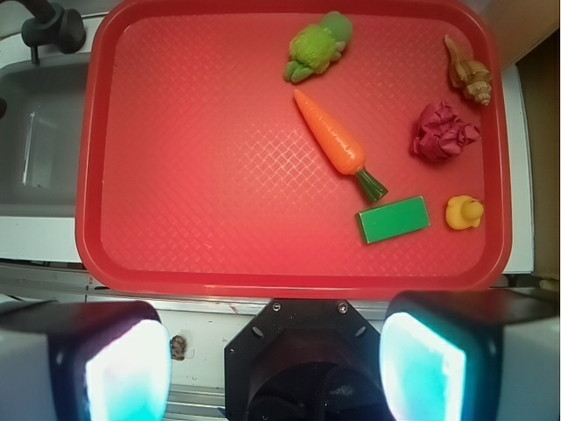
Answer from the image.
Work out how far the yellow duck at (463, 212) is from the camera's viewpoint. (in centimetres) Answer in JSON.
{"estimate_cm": 25.4}
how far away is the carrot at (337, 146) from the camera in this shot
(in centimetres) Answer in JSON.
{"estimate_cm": 25.5}
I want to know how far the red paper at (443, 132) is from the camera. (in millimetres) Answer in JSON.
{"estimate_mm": 245}
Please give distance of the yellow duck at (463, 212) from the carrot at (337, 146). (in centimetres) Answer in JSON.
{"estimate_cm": 13.0}
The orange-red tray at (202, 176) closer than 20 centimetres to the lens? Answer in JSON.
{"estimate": false}
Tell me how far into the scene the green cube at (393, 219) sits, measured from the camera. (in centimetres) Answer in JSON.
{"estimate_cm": 25.8}
